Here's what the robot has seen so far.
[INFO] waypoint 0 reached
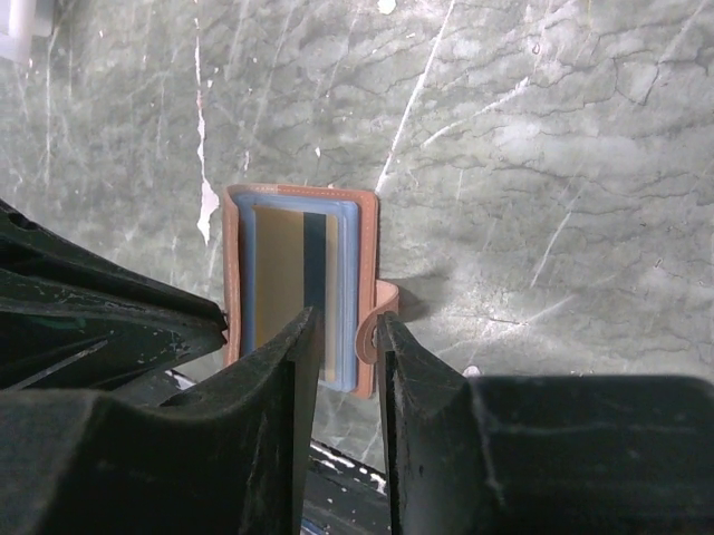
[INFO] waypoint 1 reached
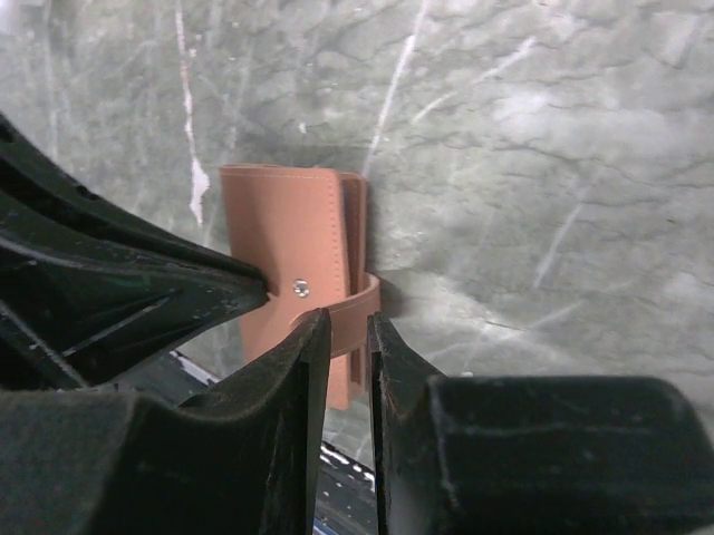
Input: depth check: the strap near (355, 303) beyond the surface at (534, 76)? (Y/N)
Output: Y
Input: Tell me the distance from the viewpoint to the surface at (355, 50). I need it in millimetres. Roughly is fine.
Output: 162 millimeters
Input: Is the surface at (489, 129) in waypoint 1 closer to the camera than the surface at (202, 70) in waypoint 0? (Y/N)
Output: Y
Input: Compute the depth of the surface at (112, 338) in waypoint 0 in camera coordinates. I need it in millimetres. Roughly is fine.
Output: 159 millimeters
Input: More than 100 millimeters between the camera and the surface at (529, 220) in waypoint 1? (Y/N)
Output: Y
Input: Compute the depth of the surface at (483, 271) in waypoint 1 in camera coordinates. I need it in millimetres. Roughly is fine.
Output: 155 millimeters
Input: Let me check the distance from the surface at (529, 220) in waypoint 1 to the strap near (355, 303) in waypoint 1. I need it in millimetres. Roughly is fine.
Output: 67 millimeters
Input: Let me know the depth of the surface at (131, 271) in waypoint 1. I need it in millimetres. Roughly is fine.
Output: 161 millimeters
